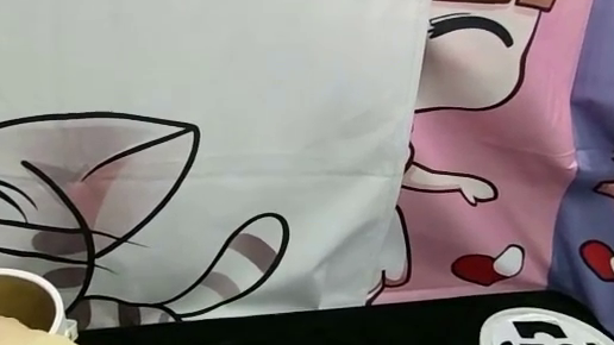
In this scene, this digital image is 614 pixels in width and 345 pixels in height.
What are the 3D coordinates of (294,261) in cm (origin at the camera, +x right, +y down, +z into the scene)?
(-1.7, 13.3, 76.0)

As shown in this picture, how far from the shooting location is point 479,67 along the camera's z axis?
25.47 inches

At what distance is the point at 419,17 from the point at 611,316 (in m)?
0.54

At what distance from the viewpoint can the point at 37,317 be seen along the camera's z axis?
0.58m

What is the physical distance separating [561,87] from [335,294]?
1.409 feet

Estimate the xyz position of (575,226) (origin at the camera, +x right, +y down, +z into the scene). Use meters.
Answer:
(0.372, 0.083, 0.803)

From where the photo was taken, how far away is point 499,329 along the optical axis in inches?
31.18

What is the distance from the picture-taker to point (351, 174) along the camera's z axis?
0.70 meters

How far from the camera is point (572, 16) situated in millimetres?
661

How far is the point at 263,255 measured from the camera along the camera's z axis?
757mm

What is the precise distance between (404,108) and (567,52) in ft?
0.68

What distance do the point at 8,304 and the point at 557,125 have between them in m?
0.67

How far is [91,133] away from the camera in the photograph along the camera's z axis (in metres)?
0.61

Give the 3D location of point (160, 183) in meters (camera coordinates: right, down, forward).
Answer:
(-0.177, 0.014, 0.659)

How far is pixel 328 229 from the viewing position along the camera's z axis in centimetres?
73.9

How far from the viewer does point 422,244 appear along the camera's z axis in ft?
2.74
